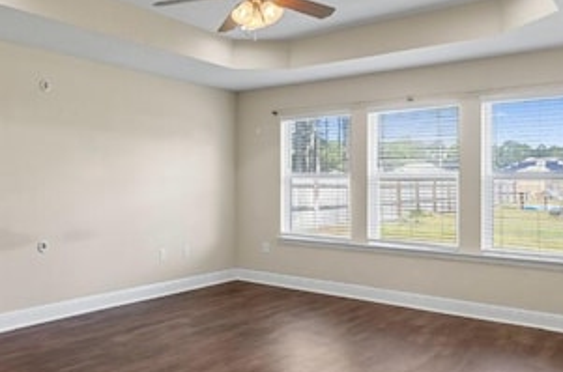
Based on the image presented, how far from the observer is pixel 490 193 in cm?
569

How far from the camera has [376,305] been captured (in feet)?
19.3

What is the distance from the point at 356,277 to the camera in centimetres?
627

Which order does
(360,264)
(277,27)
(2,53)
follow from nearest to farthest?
(2,53) → (277,27) → (360,264)

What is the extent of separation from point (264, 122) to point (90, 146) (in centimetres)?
248

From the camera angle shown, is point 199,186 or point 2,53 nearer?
point 2,53

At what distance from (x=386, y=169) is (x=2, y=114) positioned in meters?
3.94

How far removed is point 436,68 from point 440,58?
29 cm

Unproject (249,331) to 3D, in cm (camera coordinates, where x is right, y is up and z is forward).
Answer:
(-29, -121, 463)

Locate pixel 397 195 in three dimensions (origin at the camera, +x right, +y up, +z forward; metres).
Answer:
(1.15, -0.10, 6.16)

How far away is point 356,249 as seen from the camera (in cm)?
628

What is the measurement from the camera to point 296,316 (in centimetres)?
522

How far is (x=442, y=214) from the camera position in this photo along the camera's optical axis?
592 centimetres

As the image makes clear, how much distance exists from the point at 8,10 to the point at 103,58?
4.88 ft

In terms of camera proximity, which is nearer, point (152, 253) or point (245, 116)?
point (152, 253)

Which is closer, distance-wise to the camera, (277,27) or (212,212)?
(277,27)

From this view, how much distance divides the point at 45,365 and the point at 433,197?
408cm

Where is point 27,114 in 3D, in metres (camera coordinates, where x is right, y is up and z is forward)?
(-2.20, 0.62, 4.43)

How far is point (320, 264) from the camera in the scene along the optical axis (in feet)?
21.3

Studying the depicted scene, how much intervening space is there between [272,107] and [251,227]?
1506 millimetres

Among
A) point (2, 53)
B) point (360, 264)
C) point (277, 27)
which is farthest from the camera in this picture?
point (360, 264)

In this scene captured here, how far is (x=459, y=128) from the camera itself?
19.0 ft

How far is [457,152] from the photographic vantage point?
5826 millimetres
